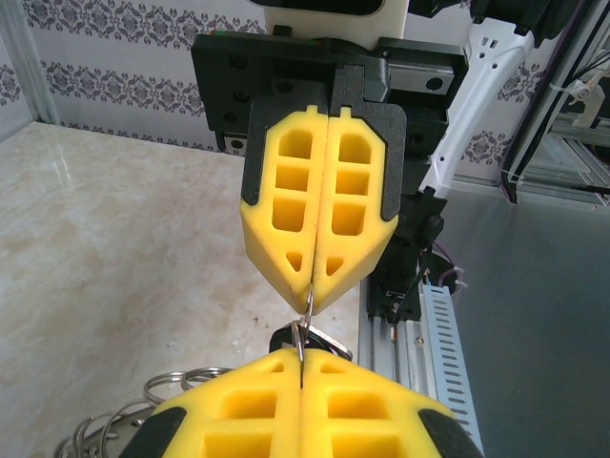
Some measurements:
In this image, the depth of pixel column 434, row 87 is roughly 14.9 cm.
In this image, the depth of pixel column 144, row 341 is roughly 42.9 cm.
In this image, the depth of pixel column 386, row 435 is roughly 5.9 cm.
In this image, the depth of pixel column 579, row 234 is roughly 67.8 cm.
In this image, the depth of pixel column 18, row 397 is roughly 36.8 cm.
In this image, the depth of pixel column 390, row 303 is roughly 49.5 cm.
